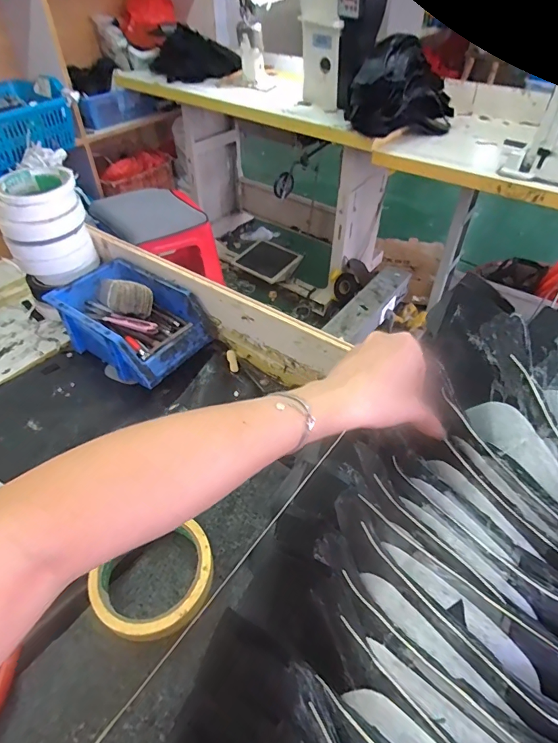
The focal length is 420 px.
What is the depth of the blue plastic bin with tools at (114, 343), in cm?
53.4
